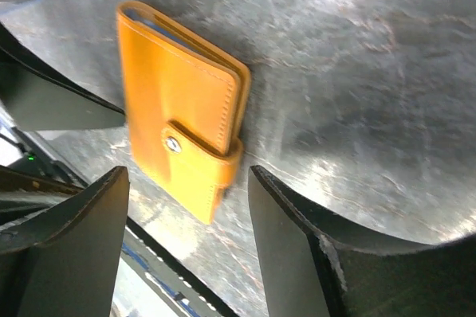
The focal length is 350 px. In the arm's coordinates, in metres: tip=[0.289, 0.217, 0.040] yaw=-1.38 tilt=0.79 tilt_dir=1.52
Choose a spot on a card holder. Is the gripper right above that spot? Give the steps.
Card holder: at (184, 79)
Spot straight below the gripper: (210, 155)
Gap right in the picture ≈ -0.018 m
Gap up in the picture ≈ 0.032 m
Picture right, in the arm's axes = (cos(yaw), sin(yaw)) = (cos(-1.38), sin(-1.38)) = (0.190, -0.982)
Picture up, in the arm's axes = (-sin(yaw), cos(yaw)) = (0.982, 0.190)
Move = gap right × picture right + gap up × picture up = -0.018 × (0.190, -0.982) + 0.032 × (0.982, 0.190) = (0.028, 0.024) m
Goal = tip + move = (0.289, 0.217) + (0.028, 0.024) = (0.317, 0.241) m
Distance to move = √(0.028² + 0.024²) = 0.037 m
Lined up (within 0.02 m)? 0.037 ≥ 0.02, so no
